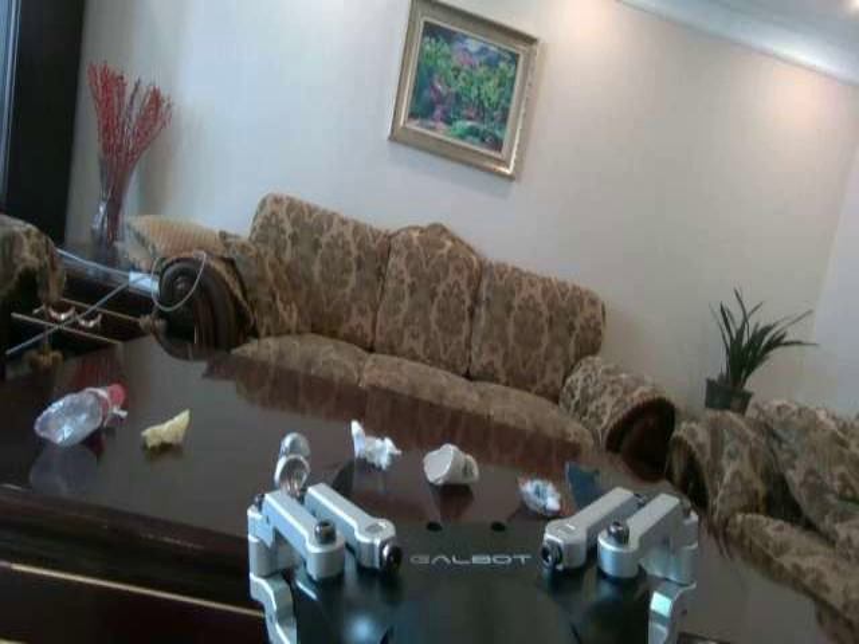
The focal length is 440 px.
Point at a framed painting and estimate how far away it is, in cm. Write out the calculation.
Pixel: (466, 70)
Edge pixels: (400, 77), (527, 98)
Size in the image = √((527 − 400)² + (98 − 77)²) = 129 px
Real size ≈ 78.7 cm
Depth = focal length × real size ÷ size in the image = 440 × 78.7 ÷ 129 = 268.4 cm
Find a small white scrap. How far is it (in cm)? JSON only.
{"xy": [168, 432], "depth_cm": 78.6}
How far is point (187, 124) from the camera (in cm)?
260.6
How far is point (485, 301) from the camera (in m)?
2.492
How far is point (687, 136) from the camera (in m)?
2.800
